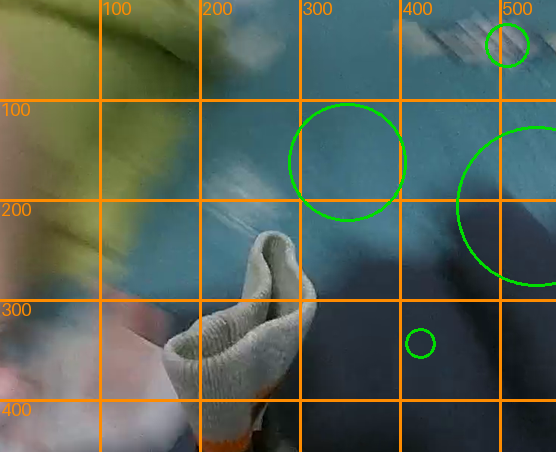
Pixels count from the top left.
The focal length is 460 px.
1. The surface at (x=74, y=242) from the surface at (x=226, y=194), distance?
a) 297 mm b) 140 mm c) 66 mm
b
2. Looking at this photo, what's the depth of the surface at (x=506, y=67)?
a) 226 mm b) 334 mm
b
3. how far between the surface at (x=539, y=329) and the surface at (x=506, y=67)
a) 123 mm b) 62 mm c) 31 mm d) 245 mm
d
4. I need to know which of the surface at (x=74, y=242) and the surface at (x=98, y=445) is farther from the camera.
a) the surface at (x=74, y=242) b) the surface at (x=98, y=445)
a
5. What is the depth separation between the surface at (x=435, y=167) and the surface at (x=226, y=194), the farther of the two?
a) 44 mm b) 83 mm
b
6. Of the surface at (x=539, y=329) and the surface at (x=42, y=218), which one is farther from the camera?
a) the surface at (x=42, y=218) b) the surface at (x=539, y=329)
a
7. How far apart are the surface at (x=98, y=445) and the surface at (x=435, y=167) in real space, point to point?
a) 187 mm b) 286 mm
b
